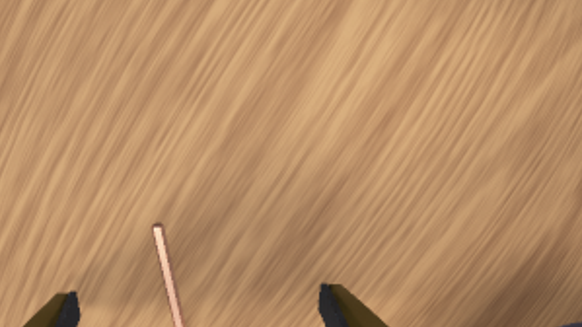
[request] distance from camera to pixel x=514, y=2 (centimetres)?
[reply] 12.0 centimetres.
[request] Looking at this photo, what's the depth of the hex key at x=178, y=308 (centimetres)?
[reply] 11.9 centimetres.
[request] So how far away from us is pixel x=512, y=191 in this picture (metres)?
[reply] 0.135 metres.
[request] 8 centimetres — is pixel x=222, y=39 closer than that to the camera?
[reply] No.
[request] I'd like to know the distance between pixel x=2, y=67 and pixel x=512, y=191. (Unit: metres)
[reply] 0.154 metres.
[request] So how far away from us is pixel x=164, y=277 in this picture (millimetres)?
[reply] 116 millimetres.
